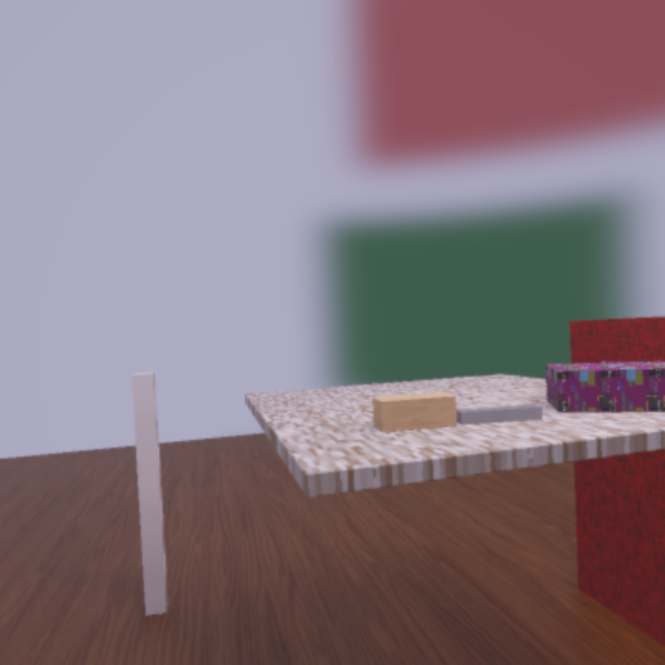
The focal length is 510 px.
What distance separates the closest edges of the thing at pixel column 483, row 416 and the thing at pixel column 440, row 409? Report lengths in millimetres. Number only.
11
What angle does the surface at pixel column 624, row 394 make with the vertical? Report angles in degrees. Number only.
0
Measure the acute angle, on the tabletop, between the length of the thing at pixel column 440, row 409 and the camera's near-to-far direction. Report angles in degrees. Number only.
80
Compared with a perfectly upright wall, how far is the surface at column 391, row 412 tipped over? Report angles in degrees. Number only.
0
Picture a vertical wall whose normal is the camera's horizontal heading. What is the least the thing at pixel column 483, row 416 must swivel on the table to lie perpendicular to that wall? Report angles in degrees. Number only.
87
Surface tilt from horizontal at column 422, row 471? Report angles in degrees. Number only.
90
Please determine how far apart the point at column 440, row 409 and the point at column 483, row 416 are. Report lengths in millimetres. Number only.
79
